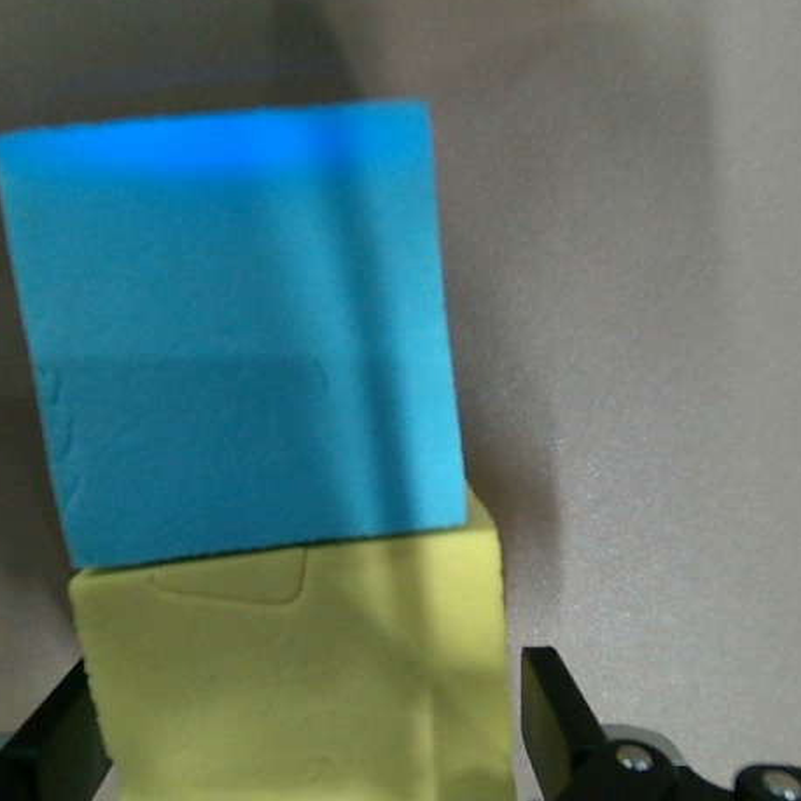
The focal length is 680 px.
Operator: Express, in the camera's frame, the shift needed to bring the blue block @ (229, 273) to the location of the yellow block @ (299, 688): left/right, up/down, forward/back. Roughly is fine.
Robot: right: 1 cm, down: 6 cm and forward: 1 cm
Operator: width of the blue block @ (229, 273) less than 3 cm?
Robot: nope
